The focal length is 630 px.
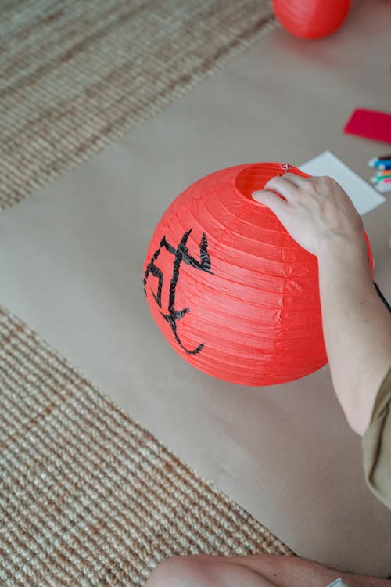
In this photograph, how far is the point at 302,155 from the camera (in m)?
1.48

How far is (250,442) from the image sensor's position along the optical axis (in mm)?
1096

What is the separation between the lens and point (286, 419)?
1.12 meters

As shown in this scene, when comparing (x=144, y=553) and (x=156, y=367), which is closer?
(x=144, y=553)

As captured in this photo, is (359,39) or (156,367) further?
(359,39)

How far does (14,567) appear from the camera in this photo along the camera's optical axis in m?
1.00

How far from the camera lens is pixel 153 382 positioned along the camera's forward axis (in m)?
1.17

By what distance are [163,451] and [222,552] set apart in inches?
7.6

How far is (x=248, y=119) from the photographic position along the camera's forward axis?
1.57m

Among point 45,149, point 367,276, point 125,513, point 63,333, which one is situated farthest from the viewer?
point 45,149

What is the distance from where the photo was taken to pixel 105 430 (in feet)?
3.71

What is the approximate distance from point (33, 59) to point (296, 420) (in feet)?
4.13

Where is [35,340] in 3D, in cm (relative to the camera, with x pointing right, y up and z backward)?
(-32, -9, -124)

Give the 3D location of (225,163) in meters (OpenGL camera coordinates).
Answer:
(0.07, 0.30, -1.47)

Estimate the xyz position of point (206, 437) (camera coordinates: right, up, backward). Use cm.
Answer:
(2, -25, -111)

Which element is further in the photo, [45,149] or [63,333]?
[45,149]

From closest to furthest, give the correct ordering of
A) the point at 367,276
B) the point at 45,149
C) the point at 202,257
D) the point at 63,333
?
the point at 367,276, the point at 202,257, the point at 63,333, the point at 45,149

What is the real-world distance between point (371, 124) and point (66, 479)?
1.07m

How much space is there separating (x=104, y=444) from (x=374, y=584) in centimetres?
50

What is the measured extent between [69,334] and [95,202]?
0.35m

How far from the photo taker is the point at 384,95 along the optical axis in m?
1.59

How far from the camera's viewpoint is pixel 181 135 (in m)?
1.55

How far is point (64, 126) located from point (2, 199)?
0.28 meters
